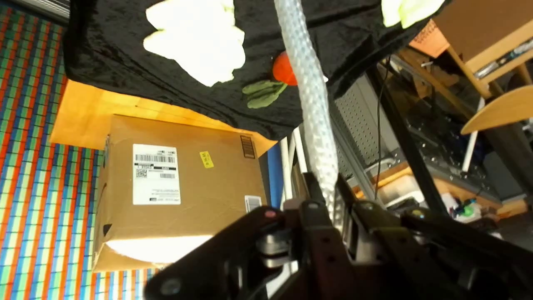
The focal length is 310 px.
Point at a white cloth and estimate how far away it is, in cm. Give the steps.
Position in the image: (197, 38)
Edges: (143, 43), (242, 43)
Size in the image = 242 - 143 = 99 px
Real size ~ 18.6 cm
Distance = focal length * real size / size in the image = 310 * 18.6 / 99 = 58.2 cm
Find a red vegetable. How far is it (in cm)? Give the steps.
Position in the image: (282, 69)
Edges: (277, 57), (287, 84)
Size in the image = sqrt((287 - 277)**2 + (84 - 57)**2) = 29 px
Real size ~ 6.2 cm
Distance = focal length * real size / size in the image = 310 * 6.2 / 29 = 66.3 cm
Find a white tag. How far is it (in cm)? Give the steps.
Position in the image: (156, 178)
Edges: (133, 174), (178, 174)
Size in the image = 178 - 133 = 45 px
Real size ~ 10.2 cm
Distance = focal length * real size / size in the image = 310 * 10.2 / 45 = 70.3 cm
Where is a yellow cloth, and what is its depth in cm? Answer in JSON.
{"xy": [406, 11], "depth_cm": 59.0}
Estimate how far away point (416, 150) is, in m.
0.60
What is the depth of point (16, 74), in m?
1.14
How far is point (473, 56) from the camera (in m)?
0.98
